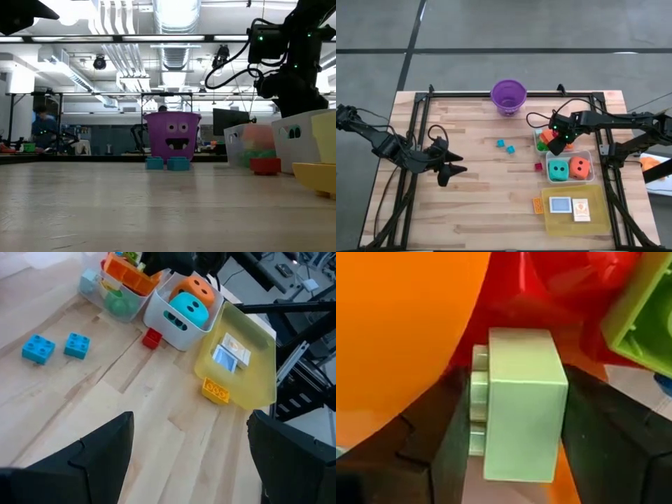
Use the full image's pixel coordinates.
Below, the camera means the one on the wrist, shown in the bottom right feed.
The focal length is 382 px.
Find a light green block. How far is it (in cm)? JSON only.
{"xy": [519, 403], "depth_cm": 9.1}
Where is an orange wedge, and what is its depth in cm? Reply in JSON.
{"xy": [409, 265], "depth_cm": 8.2}
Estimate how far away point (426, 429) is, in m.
0.068
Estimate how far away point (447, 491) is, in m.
0.072
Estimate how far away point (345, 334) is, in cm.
8.7
